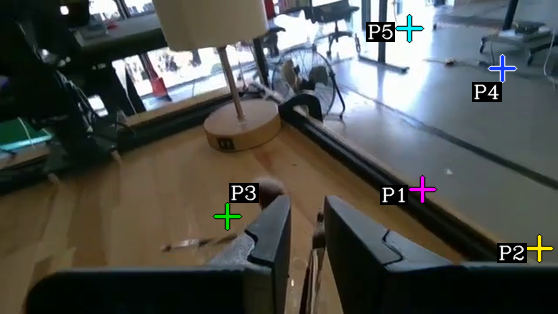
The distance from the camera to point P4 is 2.6 metres.
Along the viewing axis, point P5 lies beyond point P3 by 3.7 metres.
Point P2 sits 1.2 metres from the camera.
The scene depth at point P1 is 0.3 metres.
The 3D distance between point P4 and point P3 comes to 3.2 metres.
